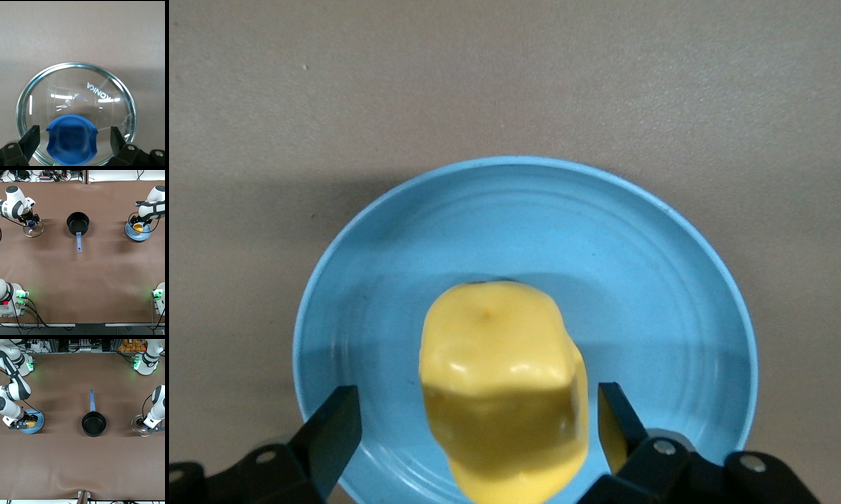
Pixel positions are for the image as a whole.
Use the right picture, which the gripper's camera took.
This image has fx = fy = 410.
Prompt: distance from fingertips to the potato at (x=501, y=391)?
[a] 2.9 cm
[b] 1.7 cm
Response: [a]

